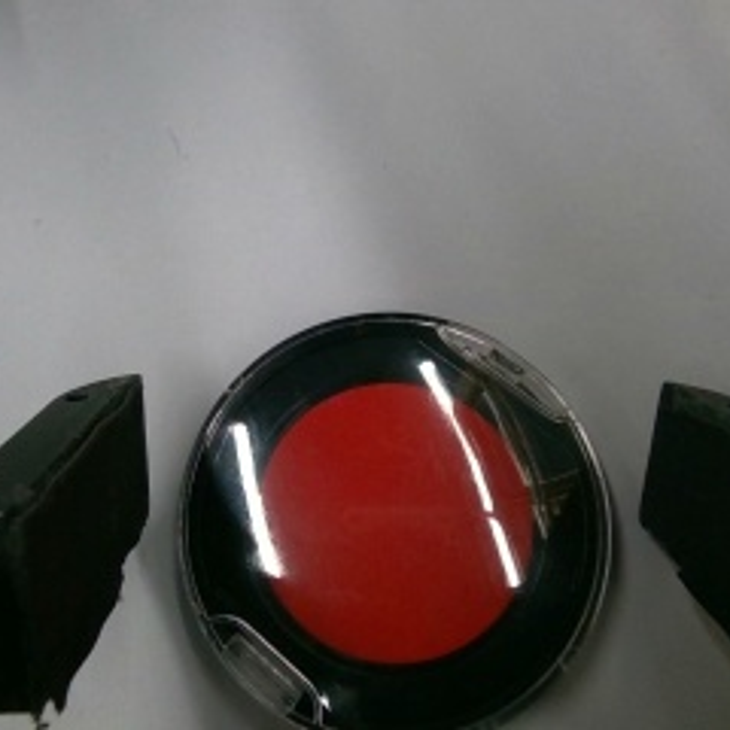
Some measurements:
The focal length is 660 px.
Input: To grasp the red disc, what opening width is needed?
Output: 3.7 cm
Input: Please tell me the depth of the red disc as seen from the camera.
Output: 9.6 cm
